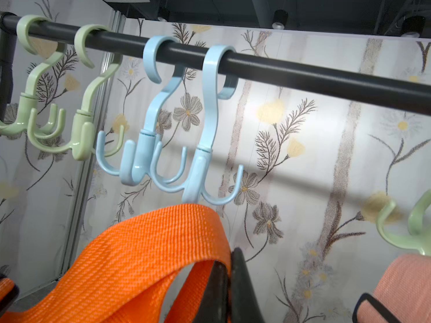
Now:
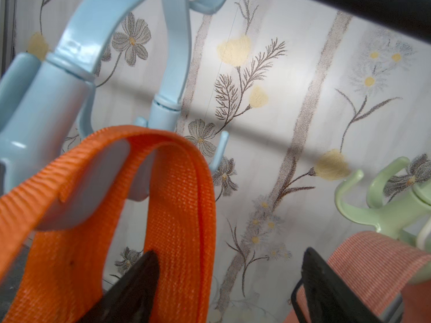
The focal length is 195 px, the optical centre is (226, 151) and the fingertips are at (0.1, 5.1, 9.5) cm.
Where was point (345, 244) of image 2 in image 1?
[391, 267]
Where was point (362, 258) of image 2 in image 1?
[407, 275]
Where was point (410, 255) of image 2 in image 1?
out of view
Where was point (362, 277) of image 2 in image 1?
[410, 290]
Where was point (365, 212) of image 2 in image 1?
[408, 239]
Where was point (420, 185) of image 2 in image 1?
out of view
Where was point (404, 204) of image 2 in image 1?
out of view
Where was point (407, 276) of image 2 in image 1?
out of view
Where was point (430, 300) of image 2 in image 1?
out of view
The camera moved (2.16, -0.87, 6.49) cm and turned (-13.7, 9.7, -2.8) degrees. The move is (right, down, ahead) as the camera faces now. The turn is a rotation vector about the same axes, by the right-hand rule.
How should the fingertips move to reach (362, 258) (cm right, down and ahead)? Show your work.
In image 1: (407, 275)
Lens distortion: small
With the camera's turn undone = (407, 275) rotated by (13.7, -9.7, 2.8) degrees = (335, 213)
Shift in y = 213 - 258 = -45 px
Pixels from centre = 213 - 151 = 62 px
Depth = (focal length × move down - pixels from centre × move ahead) / shift = (195 × (-0.87) - 62 × 6.49) / (-45) = (-169.65 - 402.38) / (-45) = -572.03 / (-45) = 12.7 cm
Right of the camera ≈ 8.9 cm
Down from the camera ≈ 6.5 cm
Offset = (right, down, depth) - fingertips = (8.9, 6.5, 12.7) - (0.1, 5.1, 9.5) = (8.8, 1.4, 3.2) cm
Is that point where the fingertips would close? no
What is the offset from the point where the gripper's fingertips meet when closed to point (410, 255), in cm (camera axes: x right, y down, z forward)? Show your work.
In image 1: out of view, so can't triangulate
Depth ≈ 10.4 cm
Right of the camera ≈ 9.8 cm
Down from the camera ≈ 5.2 cm
Offset = (right, down, depth) - fingertips = (9.8, 5.2, 10.4) - (0.1, 5.1, 9.5) = (9.7, 0.1, 0.9) cm
Is that point where the fingertips would close? no
